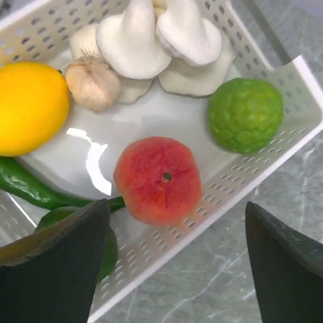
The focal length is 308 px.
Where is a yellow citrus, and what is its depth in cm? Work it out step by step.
Pixel: (15, 108)
Opposite edges: (1, 68), (32, 151)
Span in pixels = sqrt((32 - 1)**2 + (151 - 68)**2) = 89 px
Physical span ~ 6.6 cm
Distance from the camera = focal length * physical span / span in pixels = 308 * 6.6 / 89 = 22.8 cm
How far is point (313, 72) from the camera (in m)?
0.364
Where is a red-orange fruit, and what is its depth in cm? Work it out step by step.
Pixel: (157, 181)
Opposite edges: (143, 139), (174, 224)
Span in pixels = sqrt((174 - 143)**2 + (224 - 139)**2) = 90 px
Physical span ~ 7.5 cm
Distance from the camera = focal length * physical span / span in pixels = 308 * 7.5 / 90 = 25.7 cm
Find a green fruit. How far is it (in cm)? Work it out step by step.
Pixel: (245, 116)
Opposite edges: (207, 113), (283, 119)
Span in pixels = sqrt((283 - 207)**2 + (119 - 113)**2) = 76 px
Physical span ~ 7.0 cm
Distance from the camera = focal length * physical span / span in pixels = 308 * 7.0 / 76 = 28.4 cm
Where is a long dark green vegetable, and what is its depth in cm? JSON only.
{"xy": [3, 174], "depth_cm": 26.0}
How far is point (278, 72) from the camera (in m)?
0.287
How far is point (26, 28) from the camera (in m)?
0.224
